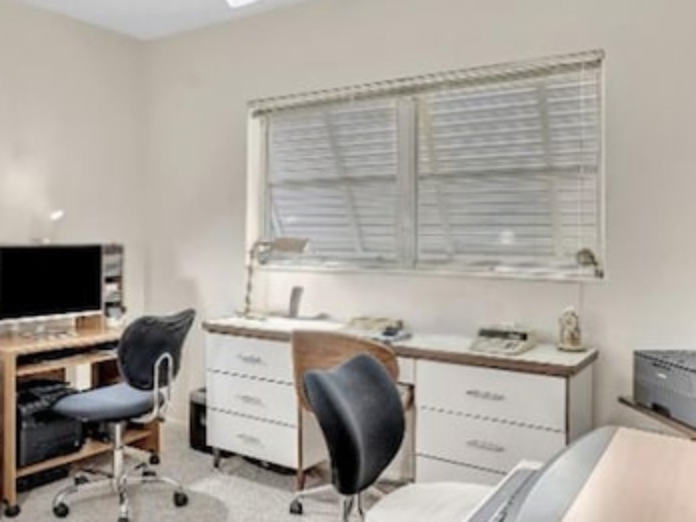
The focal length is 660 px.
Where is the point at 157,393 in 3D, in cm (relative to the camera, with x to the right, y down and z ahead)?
(-96, 66, 320)

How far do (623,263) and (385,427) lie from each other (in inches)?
64.8

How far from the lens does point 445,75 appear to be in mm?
3600

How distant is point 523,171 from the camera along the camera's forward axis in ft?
11.6

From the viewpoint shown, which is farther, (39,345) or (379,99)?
(379,99)

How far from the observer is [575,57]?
10.8ft

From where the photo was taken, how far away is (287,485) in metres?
3.57

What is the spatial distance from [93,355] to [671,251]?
9.61ft

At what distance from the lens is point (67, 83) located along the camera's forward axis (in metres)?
4.00

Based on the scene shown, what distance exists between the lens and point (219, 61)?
169 inches

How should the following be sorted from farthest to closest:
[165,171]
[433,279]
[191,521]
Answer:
[165,171], [433,279], [191,521]

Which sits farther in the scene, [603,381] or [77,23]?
[77,23]

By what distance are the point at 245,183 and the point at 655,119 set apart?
7.49ft

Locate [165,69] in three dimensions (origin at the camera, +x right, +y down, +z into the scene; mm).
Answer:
(-1292, -1345, 4508)

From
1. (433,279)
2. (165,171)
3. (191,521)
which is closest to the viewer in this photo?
(191,521)

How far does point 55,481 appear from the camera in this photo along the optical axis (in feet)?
11.3

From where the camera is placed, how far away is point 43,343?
10.7 ft

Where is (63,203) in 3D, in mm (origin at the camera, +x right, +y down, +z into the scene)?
(-1813, -369, 3987)

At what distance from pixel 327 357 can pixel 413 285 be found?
0.78m

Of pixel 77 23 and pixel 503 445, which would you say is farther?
pixel 77 23

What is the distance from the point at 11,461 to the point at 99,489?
51cm

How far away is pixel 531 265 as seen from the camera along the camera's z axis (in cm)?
351

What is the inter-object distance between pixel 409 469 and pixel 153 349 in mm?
1519
